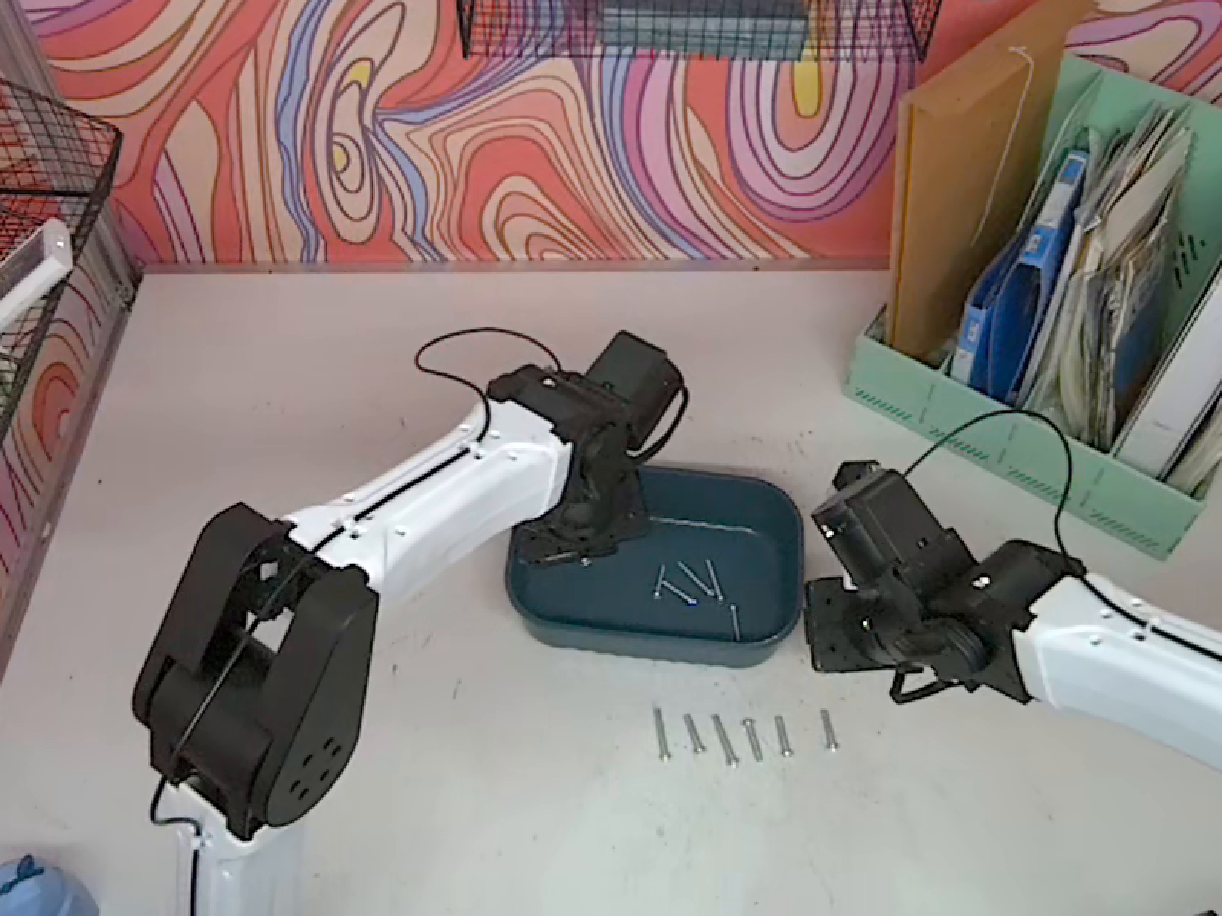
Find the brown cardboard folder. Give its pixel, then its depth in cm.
(964, 139), 89.0 cm
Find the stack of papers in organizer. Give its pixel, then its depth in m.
(1132, 164), 0.951 m
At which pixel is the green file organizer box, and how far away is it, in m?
(1117, 294), 0.912 m
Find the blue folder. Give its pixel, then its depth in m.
(1002, 326), 0.996 m
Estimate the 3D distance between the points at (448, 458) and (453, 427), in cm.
3.5
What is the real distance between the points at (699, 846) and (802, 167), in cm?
67.2
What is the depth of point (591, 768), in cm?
88.8
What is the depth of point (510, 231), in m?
1.230
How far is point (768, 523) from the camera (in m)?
0.975
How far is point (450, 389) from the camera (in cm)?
70.1
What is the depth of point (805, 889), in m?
0.833
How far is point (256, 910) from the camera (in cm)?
58.7
